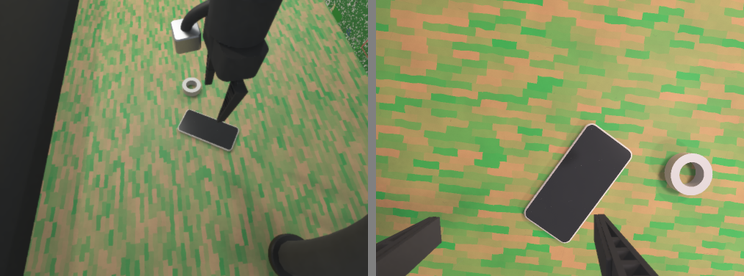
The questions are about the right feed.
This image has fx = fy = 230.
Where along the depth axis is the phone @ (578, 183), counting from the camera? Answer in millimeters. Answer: 299 mm
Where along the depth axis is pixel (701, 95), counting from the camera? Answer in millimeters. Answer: 303 mm
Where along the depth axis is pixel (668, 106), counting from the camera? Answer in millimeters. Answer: 304 mm
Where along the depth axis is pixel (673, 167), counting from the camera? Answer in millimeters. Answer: 285 mm
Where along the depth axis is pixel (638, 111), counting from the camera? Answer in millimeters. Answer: 305 mm
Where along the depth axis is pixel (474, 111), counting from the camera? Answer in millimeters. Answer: 309 mm
